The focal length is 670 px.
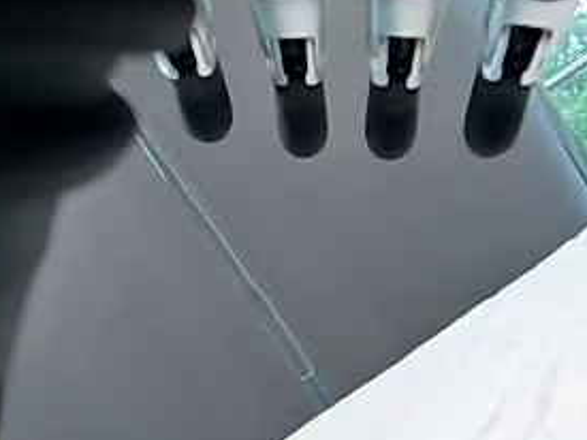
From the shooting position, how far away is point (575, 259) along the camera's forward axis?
102.7 centimetres

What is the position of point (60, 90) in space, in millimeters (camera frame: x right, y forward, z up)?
(-18, 54, 10)

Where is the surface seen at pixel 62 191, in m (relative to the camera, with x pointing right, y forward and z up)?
(-0.020, 0.059, 0.002)

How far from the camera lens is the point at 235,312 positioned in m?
1.78

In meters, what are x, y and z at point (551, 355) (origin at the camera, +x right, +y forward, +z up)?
(0.297, 0.759, -0.156)

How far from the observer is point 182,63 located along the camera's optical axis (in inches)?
6.12

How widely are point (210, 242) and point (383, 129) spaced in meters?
1.56

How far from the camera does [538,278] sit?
105.2cm

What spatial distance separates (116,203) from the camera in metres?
1.74

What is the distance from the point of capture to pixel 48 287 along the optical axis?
1.71 m

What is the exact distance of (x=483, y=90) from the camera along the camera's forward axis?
0.633 feet

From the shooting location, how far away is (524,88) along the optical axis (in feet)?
0.62

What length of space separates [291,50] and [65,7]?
12.3 cm

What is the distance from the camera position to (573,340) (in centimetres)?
75.8

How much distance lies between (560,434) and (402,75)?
0.50m
